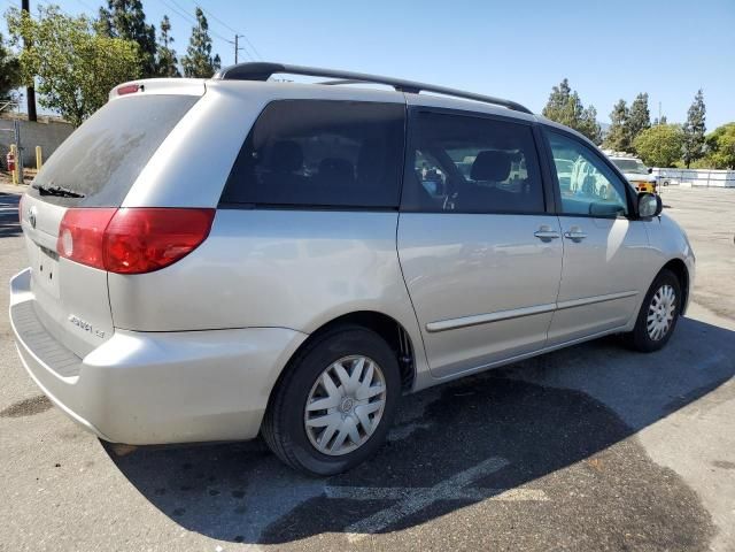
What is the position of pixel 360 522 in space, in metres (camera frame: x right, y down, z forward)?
(-0.03, 1.05, 2.50)

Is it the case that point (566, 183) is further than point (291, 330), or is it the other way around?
point (566, 183)

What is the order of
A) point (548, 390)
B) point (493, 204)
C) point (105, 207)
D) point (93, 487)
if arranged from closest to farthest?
point (105, 207) < point (93, 487) < point (493, 204) < point (548, 390)

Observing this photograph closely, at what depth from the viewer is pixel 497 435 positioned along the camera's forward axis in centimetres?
333

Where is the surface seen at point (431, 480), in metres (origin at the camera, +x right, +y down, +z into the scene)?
(0.31, 0.99, 2.85)

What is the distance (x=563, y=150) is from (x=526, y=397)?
1663 mm

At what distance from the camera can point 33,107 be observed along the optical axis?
26281 mm

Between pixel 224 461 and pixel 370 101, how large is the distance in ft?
6.36

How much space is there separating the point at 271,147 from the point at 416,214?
806mm

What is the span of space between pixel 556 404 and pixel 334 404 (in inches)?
68.2

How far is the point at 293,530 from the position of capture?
2.44 meters

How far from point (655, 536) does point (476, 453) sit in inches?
36.0

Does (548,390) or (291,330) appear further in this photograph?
(548,390)

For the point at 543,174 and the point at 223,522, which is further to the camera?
the point at 543,174

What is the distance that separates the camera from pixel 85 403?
7.48ft

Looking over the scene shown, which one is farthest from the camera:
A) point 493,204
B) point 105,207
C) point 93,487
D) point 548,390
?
point 548,390

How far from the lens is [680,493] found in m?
2.82

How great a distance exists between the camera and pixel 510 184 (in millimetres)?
3510

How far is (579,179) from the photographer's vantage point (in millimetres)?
4055

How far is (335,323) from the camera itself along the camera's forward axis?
8.82 ft

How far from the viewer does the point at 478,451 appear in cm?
314

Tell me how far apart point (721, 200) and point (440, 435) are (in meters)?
31.9

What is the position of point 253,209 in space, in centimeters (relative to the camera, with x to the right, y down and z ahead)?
(-47, -27, 240)
